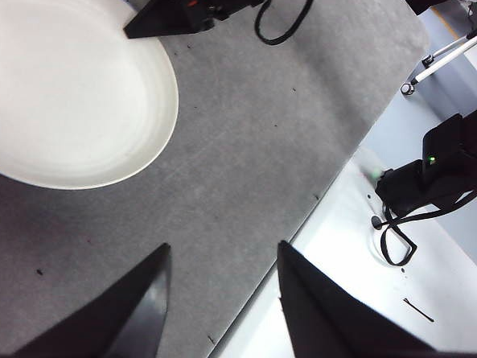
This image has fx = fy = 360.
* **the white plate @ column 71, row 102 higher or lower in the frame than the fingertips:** Higher.
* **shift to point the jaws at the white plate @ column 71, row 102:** Left by 133 mm; up by 11 mm.
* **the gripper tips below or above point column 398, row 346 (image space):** Above.
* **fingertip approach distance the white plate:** 208 mm.
